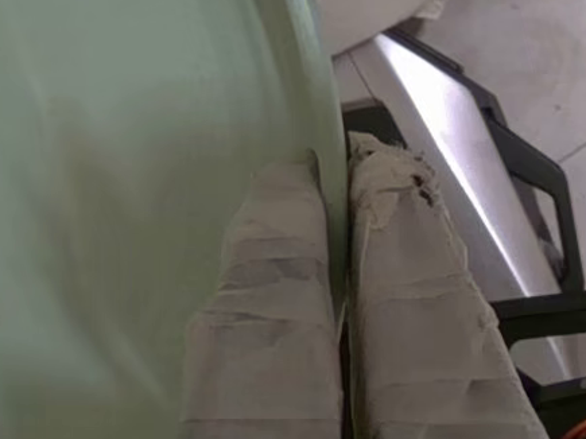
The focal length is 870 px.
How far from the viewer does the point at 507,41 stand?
1112mm

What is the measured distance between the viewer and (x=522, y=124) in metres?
1.130

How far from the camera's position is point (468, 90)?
92.7 centimetres

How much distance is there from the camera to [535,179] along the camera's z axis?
2.983 feet

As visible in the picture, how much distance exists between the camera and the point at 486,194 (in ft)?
2.932

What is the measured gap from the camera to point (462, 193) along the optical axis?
0.869 meters
